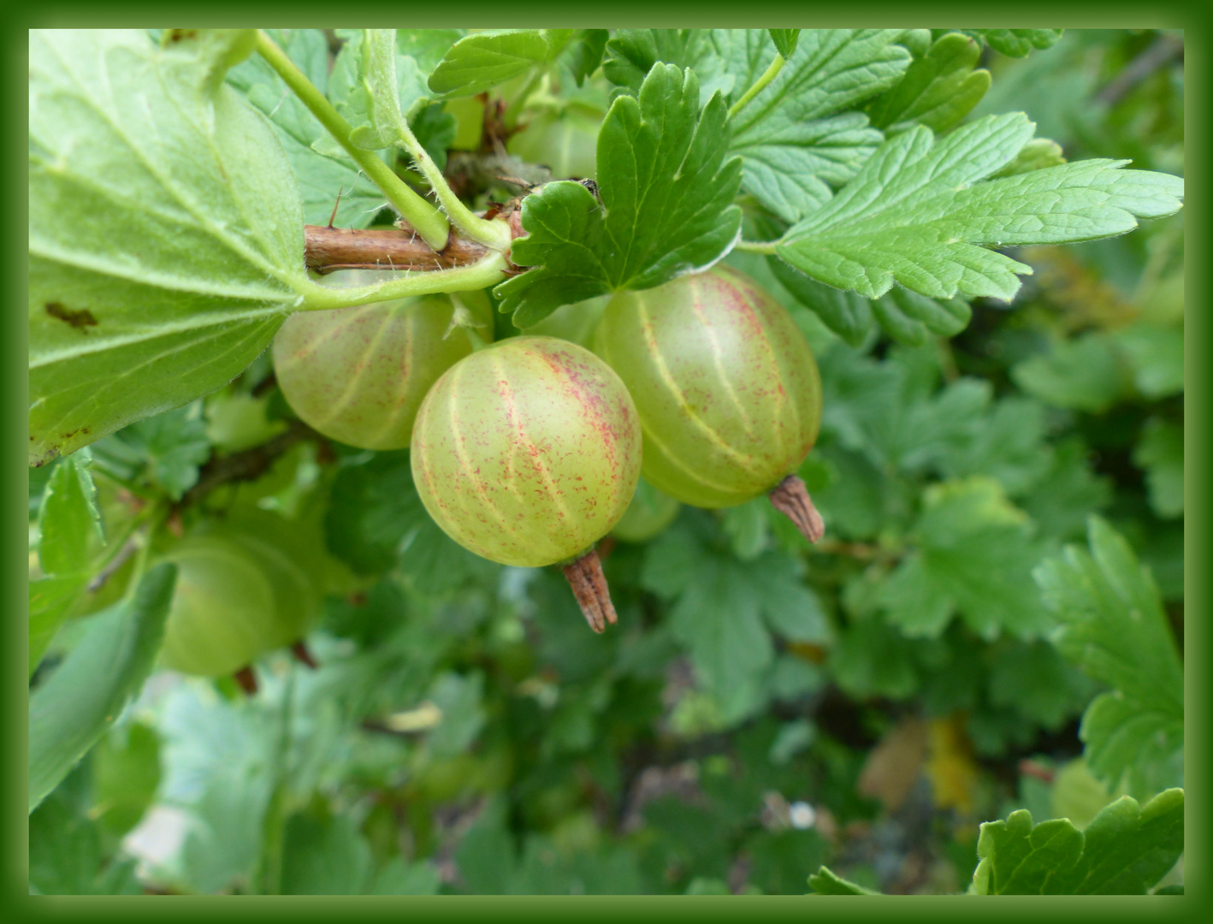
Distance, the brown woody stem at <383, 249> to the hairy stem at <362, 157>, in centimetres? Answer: Approximately 0.9 cm.
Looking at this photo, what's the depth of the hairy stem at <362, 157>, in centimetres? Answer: Approximately 8.0 cm.
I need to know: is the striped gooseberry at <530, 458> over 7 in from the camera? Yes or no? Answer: No.
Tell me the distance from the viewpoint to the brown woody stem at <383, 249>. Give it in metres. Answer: Approximately 0.087 m.
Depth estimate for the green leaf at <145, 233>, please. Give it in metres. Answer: Approximately 0.072 m.
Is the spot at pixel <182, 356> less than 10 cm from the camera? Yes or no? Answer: Yes.
